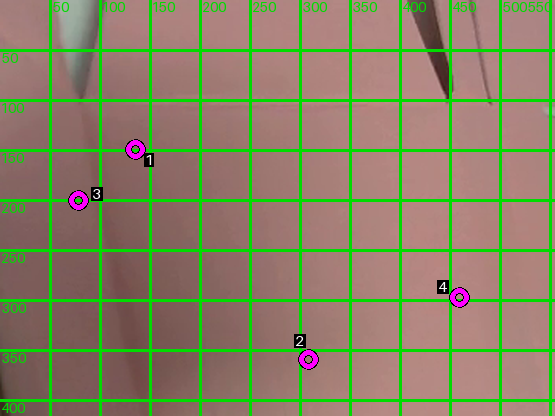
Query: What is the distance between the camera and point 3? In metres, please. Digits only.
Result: 0.104
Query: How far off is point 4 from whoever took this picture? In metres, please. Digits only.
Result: 0.168
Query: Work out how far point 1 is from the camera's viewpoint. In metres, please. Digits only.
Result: 0.113
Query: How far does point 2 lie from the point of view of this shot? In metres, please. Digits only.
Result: 0.130
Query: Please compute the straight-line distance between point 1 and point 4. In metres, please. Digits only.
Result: 0.100
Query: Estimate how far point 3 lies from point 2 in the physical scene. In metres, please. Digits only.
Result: 0.058
